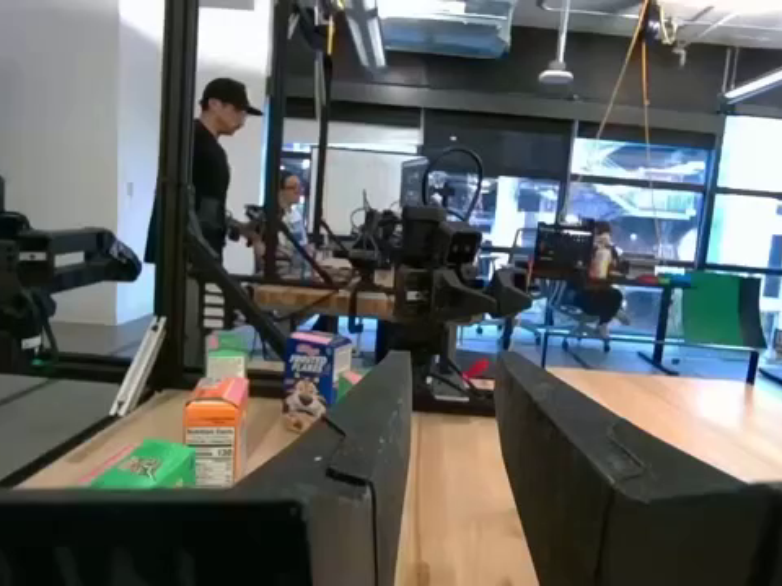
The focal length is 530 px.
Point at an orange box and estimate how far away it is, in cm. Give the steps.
Position in the image: (215, 407)
Edge pixels: (184, 432), (243, 432)
Size in pixels = 243 - 184 = 59 px
Physical size: about 4.4 cm
Distance from the camera = focal length * physical size / size in pixels = 530 * 4.4 / 59 = 39.5 cm
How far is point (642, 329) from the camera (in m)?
4.433
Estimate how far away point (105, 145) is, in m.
3.548
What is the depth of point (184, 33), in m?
0.707
